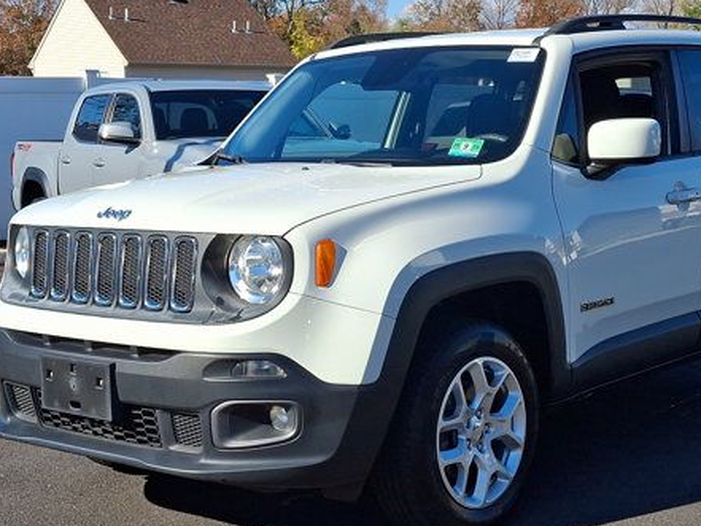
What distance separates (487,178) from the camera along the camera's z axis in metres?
4.71

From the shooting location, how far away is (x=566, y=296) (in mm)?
4871

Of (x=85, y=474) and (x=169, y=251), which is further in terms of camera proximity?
(x=85, y=474)

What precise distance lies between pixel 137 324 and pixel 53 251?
64 cm

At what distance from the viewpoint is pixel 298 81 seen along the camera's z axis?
6076 mm

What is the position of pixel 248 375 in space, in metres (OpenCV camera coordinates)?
(-0.34, 0.37, 4.07)

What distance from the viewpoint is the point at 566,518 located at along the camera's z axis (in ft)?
15.9

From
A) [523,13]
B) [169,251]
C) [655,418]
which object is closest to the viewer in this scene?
[169,251]

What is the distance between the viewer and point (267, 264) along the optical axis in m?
4.13

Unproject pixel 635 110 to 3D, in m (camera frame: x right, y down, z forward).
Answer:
(1.34, -0.72, 5.76)

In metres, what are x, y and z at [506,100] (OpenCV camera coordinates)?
(0.65, -0.68, 5.13)

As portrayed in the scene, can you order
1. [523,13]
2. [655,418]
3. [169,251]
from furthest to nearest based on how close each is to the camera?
[523,13] → [655,418] → [169,251]

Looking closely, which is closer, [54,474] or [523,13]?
[54,474]

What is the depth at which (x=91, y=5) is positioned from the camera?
169 ft

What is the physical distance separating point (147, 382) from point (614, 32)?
281cm

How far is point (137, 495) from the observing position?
5.21 metres

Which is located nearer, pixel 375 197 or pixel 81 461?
pixel 375 197

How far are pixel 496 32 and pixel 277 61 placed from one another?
151 feet

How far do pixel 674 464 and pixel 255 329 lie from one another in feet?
8.00

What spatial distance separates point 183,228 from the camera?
167 inches

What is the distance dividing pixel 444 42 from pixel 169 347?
218cm

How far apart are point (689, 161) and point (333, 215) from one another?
2.25 metres

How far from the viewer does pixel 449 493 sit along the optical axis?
14.5ft
